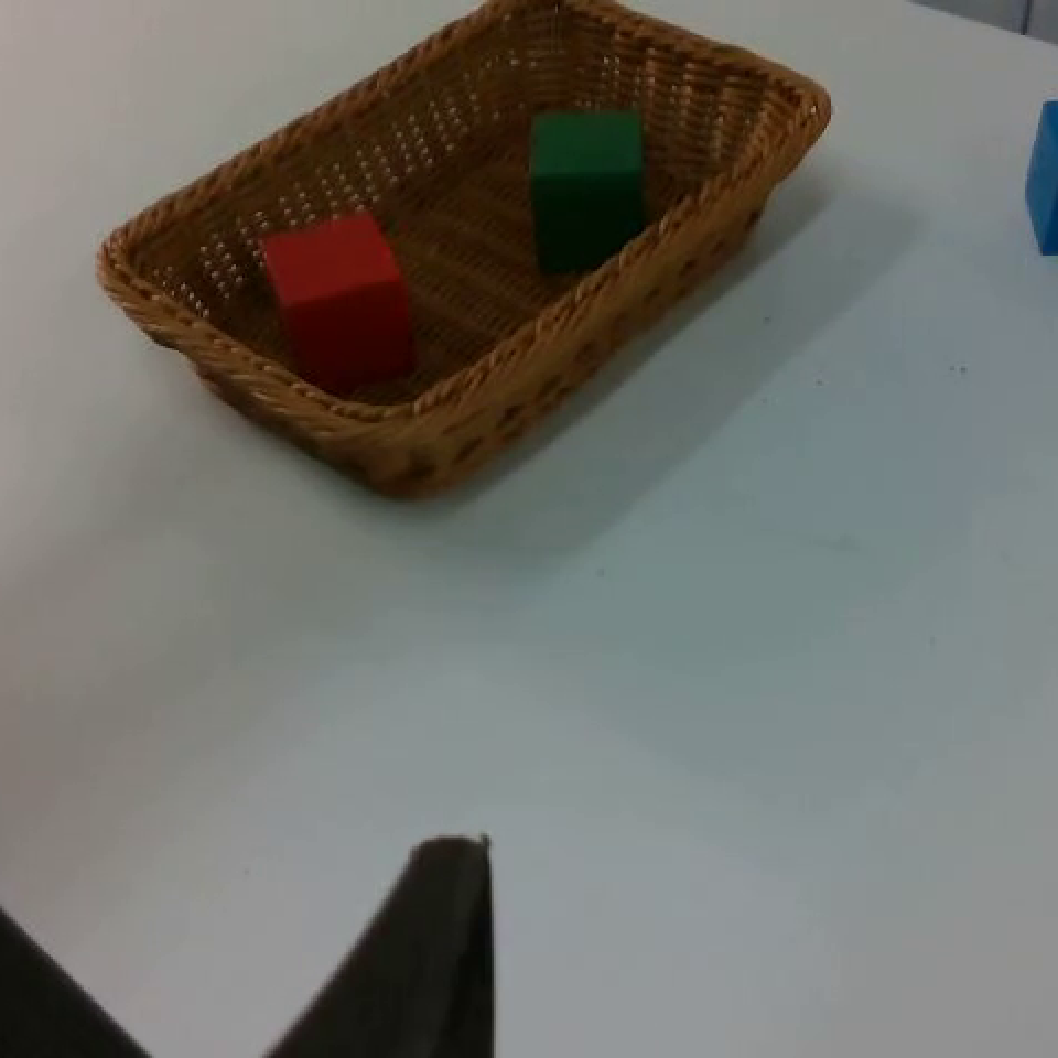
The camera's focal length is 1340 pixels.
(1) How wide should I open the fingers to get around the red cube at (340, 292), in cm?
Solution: 5
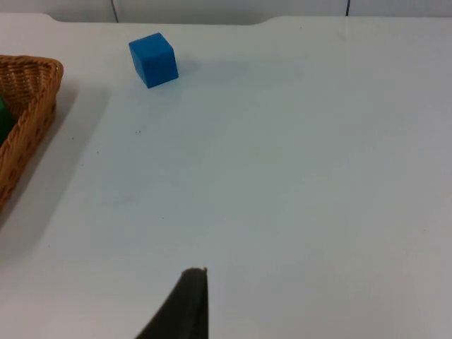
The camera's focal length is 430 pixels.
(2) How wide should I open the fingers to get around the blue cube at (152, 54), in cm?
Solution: 6
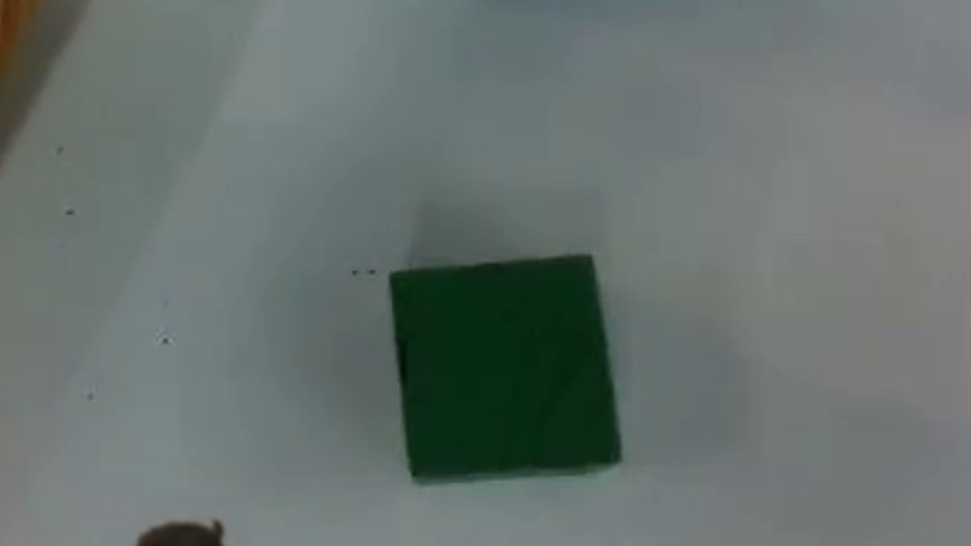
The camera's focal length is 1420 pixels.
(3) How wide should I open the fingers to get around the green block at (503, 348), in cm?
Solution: 5
